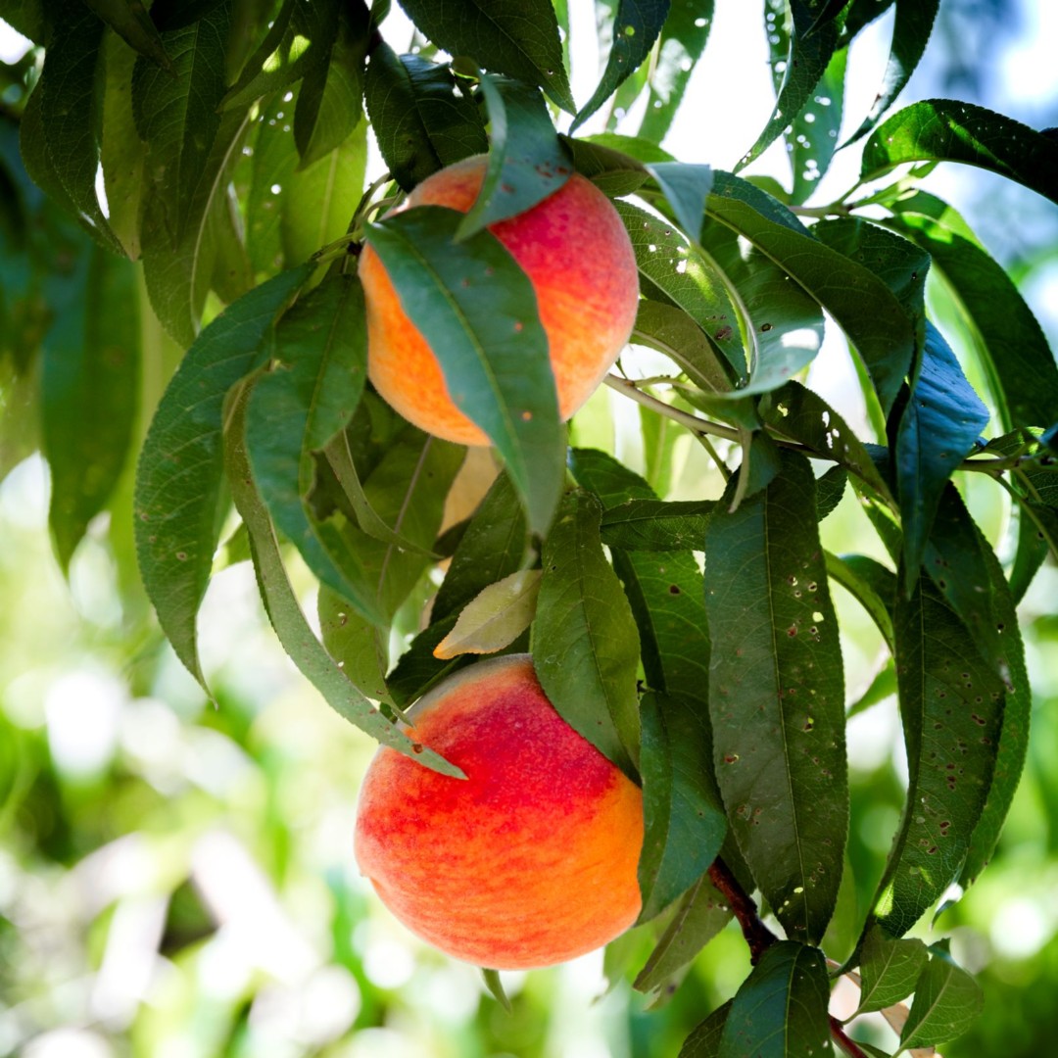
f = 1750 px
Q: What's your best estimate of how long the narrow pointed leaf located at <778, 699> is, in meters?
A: About 0.114 meters
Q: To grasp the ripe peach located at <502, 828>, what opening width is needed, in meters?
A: About 0.066 meters
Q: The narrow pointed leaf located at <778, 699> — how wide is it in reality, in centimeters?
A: About 3.1 centimeters
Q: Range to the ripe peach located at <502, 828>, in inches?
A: About 16.8 inches
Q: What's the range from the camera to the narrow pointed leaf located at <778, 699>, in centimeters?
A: About 41.3 centimeters
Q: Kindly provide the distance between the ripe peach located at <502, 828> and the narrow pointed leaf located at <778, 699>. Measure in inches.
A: About 2.9 inches
